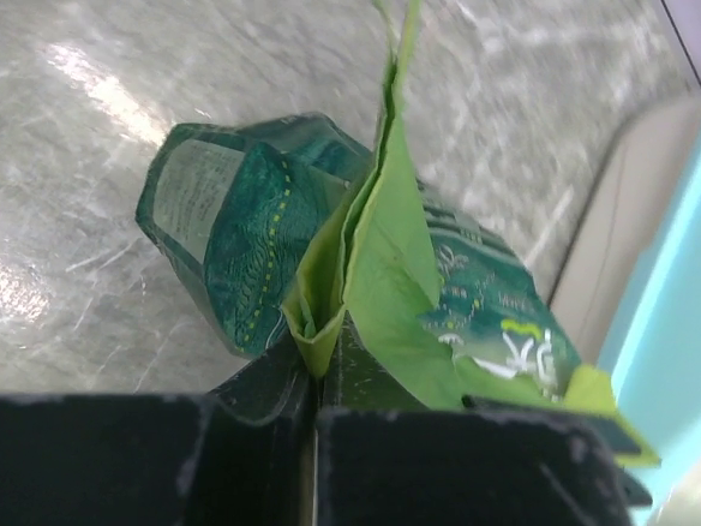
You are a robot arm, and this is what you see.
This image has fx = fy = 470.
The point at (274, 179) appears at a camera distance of 16.0 centimetres.
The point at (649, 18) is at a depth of 40.5 centimetres.
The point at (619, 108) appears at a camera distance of 40.8 centimetres.
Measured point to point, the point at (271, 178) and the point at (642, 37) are 40.9 centimetres apart.
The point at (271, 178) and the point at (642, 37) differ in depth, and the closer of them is the point at (271, 178).
